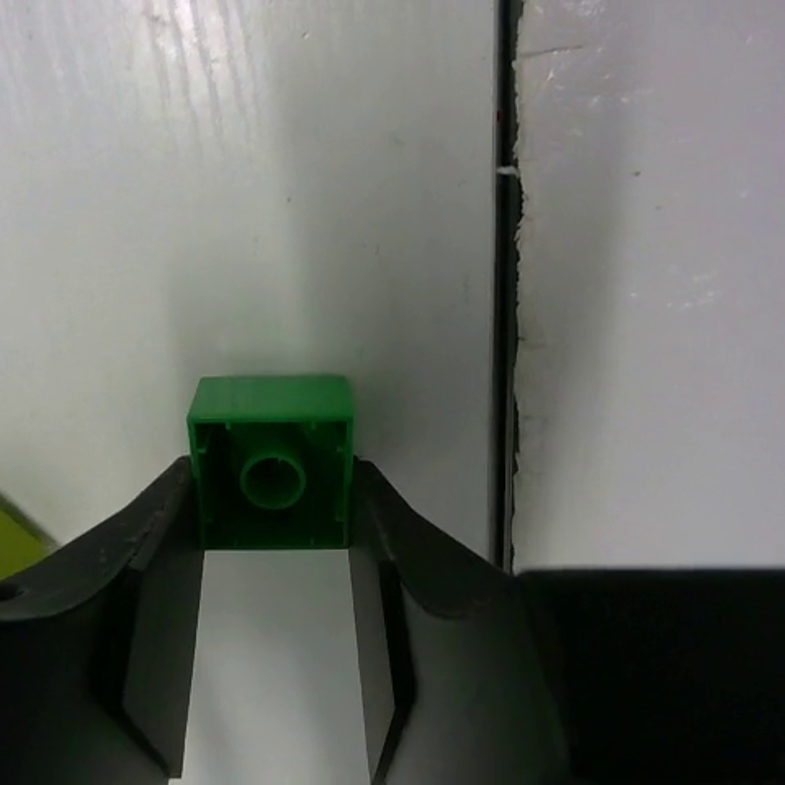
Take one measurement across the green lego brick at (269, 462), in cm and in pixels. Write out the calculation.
Physical span ≈ 3.7 cm
Edges: (269, 376), (269, 548)
Span in pixels = 548 - 376 = 172 px
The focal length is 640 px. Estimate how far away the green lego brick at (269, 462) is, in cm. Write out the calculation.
Depth = focal length · physical span / span in pixels = 640 · 3.7 / 172 = 13.8 cm
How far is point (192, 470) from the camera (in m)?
0.134
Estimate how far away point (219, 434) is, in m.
0.139
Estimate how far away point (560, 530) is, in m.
0.156
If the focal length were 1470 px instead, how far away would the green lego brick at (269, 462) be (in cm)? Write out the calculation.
Depth = focal length · physical span / span in pixels = 1470 · 3.7 / 172 = 31.6 cm
